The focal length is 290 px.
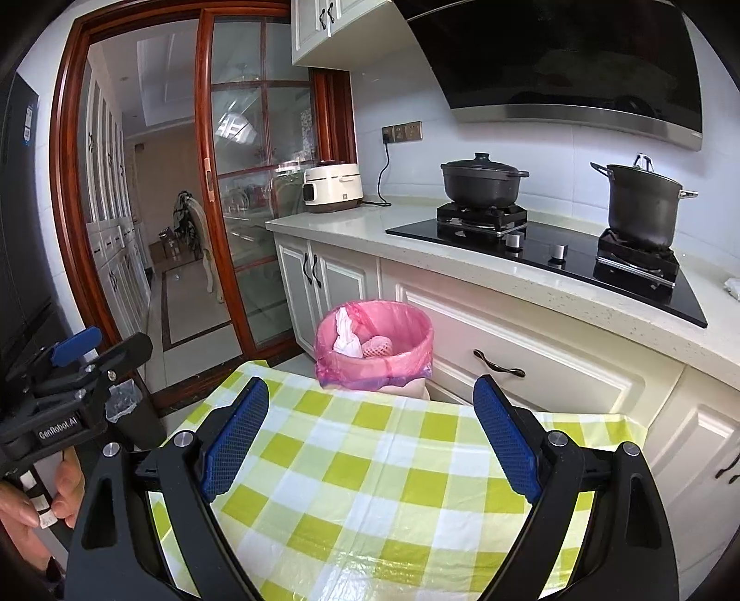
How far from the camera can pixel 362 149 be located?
1.412m

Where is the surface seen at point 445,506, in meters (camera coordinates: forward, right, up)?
(0.290, 0.094, -0.258)

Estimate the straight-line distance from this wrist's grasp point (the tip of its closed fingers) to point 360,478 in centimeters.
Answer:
29.7

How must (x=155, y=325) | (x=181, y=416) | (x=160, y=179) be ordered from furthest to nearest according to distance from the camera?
1. (x=160, y=179)
2. (x=155, y=325)
3. (x=181, y=416)

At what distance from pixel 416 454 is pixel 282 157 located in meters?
1.504

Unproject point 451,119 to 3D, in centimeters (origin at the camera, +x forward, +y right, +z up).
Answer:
(95.9, 32.5, 76.7)

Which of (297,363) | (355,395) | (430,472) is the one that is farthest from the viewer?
(297,363)

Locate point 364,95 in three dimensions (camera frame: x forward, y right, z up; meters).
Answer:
(1.239, -0.043, 1.134)

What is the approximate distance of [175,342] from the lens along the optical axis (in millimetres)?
1826

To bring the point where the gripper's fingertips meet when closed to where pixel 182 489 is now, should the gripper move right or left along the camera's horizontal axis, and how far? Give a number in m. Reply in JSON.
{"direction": "left", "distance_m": 0.054}

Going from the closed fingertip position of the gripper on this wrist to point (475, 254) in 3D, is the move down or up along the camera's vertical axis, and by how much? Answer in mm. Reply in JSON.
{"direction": "up", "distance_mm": 138}

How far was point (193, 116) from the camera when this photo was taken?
3208 millimetres

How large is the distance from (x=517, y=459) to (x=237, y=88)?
166.0 centimetres

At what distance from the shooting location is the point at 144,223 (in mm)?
3625

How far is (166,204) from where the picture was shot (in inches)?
150.63

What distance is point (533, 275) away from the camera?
0.427 m

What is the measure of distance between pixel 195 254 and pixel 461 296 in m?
2.737

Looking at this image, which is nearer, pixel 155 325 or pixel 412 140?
pixel 412 140

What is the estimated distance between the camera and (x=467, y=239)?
62.2 centimetres

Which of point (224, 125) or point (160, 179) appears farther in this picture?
point (160, 179)

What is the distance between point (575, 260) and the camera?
46.6 cm

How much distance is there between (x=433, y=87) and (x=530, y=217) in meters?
0.692

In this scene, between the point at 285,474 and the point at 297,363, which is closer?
the point at 285,474

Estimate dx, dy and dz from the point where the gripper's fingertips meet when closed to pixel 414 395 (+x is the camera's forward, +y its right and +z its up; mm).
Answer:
(387, 78, -132)

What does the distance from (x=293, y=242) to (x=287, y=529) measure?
103.3cm

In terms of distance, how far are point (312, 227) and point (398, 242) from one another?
0.408 m

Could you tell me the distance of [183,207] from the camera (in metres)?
2.034
